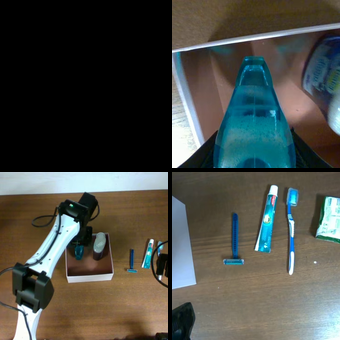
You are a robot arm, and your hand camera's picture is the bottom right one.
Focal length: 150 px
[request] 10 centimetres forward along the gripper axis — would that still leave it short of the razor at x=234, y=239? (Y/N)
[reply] Y
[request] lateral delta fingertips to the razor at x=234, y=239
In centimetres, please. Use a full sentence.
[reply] Taken left-right from the claw, the razor at x=234, y=239 is located 7.3 centimetres left.
